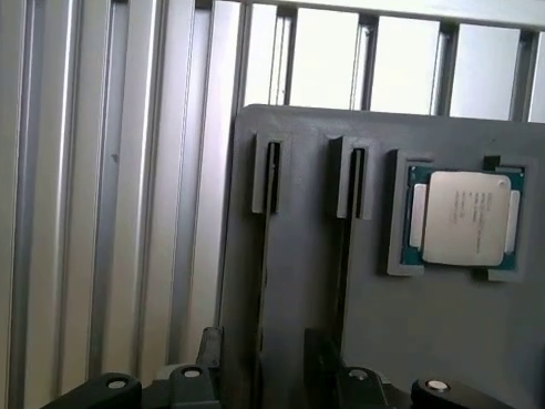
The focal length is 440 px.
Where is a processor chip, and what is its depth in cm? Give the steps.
Location: (465, 229)
Opposite edges: (462, 264), (471, 172)
Apparent size = √((471 − 462)² + (264 − 172)²) = 92 px
Actual size ≈ 4.2 cm
Distance = focal length × actual size / apparent size = 440 × 4.2 / 92 = 20.1 cm
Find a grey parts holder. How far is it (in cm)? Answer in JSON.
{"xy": [315, 204], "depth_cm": 20.7}
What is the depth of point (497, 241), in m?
0.195
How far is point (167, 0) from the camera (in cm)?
20.7
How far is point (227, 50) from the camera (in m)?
0.209
